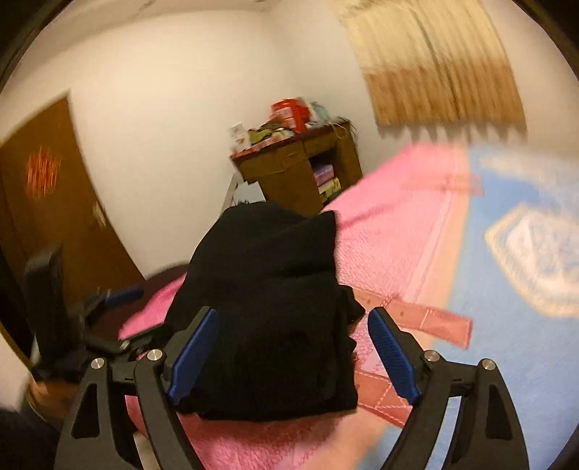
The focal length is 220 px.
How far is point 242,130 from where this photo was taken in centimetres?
189.7

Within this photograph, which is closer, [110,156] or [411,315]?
[411,315]

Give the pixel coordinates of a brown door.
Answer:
[47,203]

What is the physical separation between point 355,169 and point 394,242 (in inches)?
82.28

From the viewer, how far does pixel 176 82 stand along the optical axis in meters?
1.356

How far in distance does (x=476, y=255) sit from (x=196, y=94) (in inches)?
86.54

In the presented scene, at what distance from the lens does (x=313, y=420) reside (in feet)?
0.662

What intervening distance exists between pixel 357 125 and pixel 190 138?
5.657 ft

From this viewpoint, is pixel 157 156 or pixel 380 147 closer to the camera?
pixel 157 156

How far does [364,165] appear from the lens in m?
2.373

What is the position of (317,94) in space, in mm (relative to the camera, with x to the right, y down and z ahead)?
(300, -1797, 2128)

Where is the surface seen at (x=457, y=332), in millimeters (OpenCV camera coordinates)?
(217, 108, 219)

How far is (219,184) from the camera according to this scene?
6.162 ft

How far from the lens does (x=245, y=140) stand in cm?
193.7

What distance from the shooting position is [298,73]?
6.736 feet

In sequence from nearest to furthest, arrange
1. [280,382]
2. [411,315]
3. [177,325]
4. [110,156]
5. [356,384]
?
[280,382] < [177,325] < [356,384] < [411,315] < [110,156]

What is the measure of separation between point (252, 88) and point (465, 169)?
210.0 cm

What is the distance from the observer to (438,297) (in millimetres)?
278
